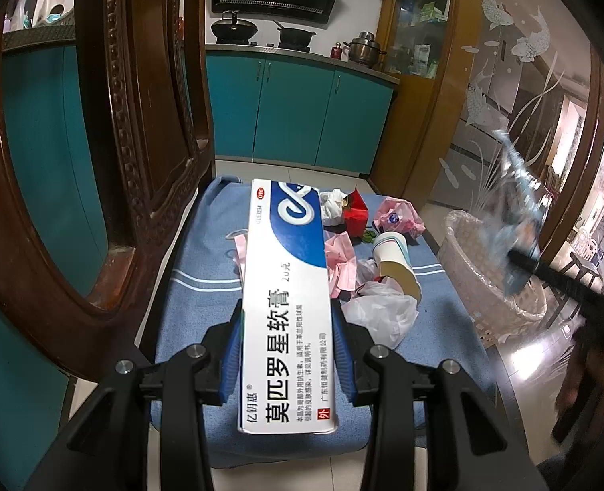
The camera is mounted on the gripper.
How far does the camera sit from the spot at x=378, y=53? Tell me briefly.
Looking through the camera, the spot at x=378, y=53 is about 4.5 feet away.
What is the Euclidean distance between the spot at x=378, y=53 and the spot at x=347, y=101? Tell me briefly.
The spot at x=347, y=101 lies at a distance from the spot at x=378, y=53 of about 2.1 feet.
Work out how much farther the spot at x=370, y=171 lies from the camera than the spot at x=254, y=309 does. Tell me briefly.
The range offset of the spot at x=370, y=171 beyond the spot at x=254, y=309 is 5.2 feet.
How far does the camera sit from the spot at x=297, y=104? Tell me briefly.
The distance from the camera to the spot at x=297, y=104 is 4.3 feet.
